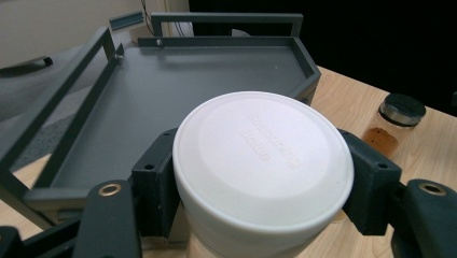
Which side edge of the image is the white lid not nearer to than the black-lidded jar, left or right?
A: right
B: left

A

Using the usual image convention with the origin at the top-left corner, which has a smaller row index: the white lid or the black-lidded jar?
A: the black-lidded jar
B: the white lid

A

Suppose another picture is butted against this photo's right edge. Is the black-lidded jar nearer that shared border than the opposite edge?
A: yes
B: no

A

